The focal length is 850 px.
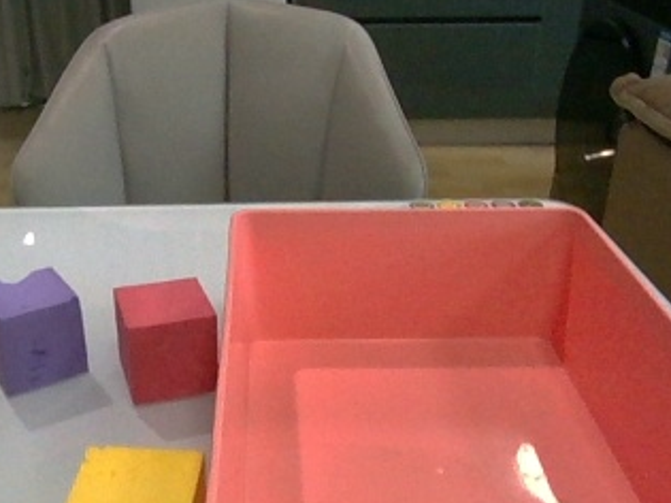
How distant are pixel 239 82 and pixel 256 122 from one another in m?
0.055

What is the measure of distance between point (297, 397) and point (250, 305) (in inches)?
2.97

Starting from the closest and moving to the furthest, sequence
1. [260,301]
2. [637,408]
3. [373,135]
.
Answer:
1. [637,408]
2. [260,301]
3. [373,135]

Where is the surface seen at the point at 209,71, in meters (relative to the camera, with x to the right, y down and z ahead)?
(-0.160, -0.225, 1.077)

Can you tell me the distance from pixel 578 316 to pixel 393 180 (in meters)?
0.429

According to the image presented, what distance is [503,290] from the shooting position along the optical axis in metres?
0.632

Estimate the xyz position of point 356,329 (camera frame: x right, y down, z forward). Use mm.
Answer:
(15, 58, 637)

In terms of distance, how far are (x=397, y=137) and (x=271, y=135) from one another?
164mm

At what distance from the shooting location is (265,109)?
1.073m

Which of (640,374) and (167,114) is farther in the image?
(167,114)

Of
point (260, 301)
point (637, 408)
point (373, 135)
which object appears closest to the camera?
point (637, 408)

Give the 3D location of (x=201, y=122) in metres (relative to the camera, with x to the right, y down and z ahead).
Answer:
(-0.171, -0.162, 1.078)

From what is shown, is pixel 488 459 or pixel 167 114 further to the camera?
pixel 167 114

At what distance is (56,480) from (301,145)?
2.145 ft

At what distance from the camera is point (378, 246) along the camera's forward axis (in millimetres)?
612

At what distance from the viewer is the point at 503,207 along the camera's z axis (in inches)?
24.14

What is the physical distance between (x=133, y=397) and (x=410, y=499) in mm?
200

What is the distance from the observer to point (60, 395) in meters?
0.565

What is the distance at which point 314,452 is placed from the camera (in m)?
0.518

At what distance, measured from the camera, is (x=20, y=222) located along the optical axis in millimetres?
835

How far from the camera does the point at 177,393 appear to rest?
56.2 cm

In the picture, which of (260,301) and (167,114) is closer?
(260,301)

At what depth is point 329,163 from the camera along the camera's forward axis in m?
1.058
